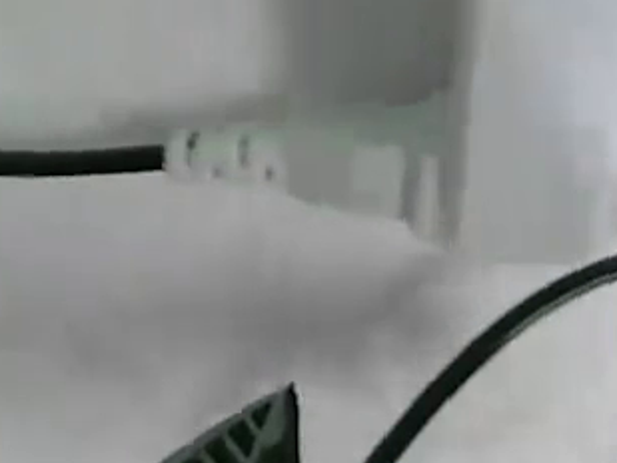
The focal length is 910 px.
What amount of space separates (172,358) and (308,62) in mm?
54

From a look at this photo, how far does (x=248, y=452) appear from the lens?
0.114 metres

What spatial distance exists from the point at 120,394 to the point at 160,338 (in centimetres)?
1.3

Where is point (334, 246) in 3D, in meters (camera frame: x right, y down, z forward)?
(0.004, 0.002, 0.144)

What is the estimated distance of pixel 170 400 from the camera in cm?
15.4

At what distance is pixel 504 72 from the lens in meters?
0.112

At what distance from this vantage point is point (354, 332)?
0.489 ft

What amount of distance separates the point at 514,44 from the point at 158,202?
2.36 inches

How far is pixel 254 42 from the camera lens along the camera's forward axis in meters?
0.130

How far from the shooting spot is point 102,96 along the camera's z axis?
5.24 inches

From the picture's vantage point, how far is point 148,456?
0.520 ft

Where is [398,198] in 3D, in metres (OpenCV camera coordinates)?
(0.013, -0.005, 0.128)

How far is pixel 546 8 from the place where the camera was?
0.109 m

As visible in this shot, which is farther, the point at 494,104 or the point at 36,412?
the point at 36,412
